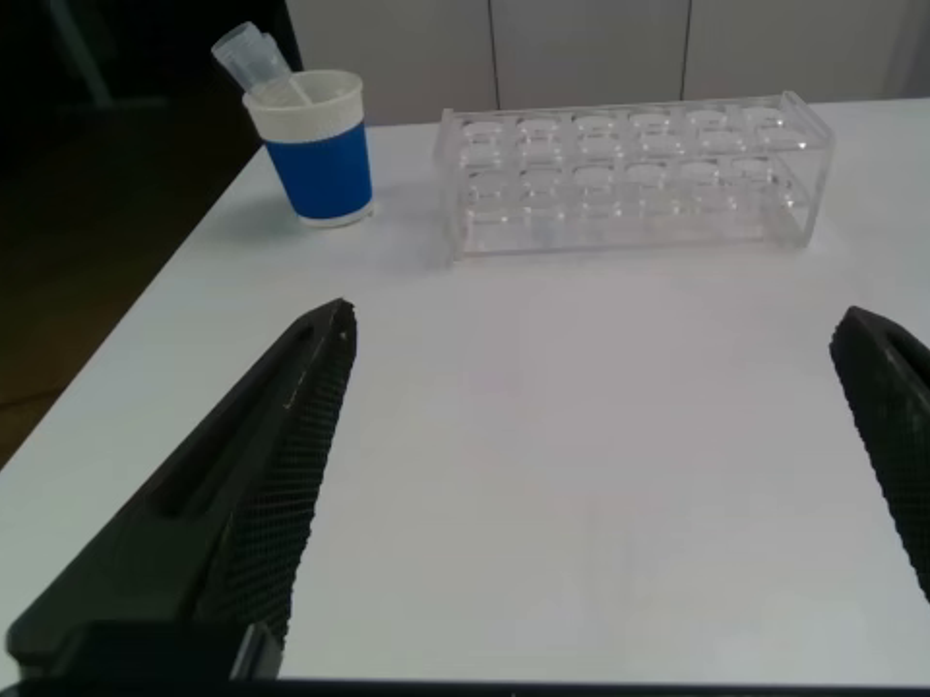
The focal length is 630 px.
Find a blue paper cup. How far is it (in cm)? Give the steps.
Pixel: (310, 134)
Edges: (294, 74), (358, 218)
Size in pixels = sqrt((358 - 294)**2 + (218 - 74)**2) = 158 px
Real size ~ 10.6 cm
Depth = focal length * real size / size in pixels = 630 * 10.6 / 158 = 42.3 cm
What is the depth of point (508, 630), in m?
0.227
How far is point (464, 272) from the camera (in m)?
0.406
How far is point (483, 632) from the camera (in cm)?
22.7
